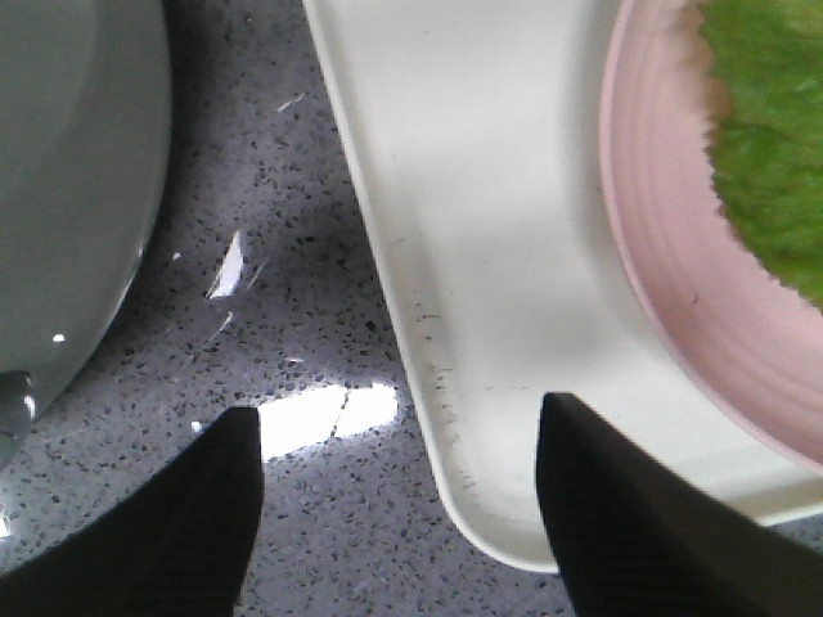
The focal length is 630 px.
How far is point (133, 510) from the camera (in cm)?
7.9
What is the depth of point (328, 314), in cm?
20.7
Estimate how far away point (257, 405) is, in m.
0.211
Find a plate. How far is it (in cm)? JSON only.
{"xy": [743, 334], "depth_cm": 19.7}
